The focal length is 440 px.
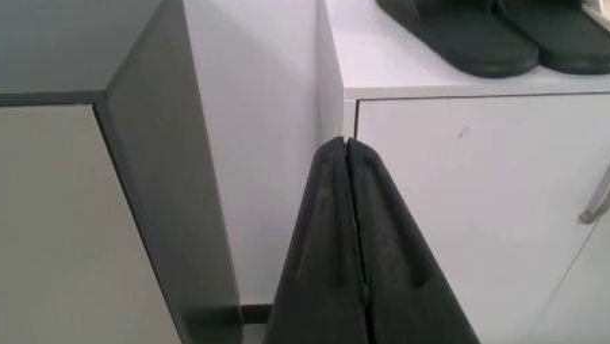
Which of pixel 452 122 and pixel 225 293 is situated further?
pixel 225 293

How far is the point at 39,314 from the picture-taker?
45.0cm

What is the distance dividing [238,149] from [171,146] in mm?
199

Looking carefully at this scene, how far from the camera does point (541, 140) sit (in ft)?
1.105

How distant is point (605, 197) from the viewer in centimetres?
37.2

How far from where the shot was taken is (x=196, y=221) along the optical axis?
1.800 feet

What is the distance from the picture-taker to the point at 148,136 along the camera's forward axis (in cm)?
38.4

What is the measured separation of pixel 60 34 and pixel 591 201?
475mm

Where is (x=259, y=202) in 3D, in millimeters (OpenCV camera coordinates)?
(-74, 49, 717)

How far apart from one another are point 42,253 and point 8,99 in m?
0.155

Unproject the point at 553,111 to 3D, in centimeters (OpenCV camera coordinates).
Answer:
(18.3, -4.4, 32.2)

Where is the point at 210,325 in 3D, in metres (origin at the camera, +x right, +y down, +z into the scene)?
(-0.131, 0.213, 0.614)

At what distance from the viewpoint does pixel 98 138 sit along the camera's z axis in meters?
0.316

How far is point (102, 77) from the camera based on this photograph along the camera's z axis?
31.8cm

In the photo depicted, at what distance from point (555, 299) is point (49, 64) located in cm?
53.6

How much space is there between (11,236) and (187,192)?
0.178 metres

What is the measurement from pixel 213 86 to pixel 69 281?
28.7 centimetres

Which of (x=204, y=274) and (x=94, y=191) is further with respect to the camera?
(x=204, y=274)

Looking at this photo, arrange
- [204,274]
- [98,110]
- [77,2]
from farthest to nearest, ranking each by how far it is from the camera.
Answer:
1. [204,274]
2. [77,2]
3. [98,110]

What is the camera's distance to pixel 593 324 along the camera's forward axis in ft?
1.709

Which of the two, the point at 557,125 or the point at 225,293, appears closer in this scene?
the point at 557,125

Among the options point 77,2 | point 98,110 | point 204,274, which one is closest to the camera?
point 98,110

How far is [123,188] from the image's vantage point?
1.136 feet
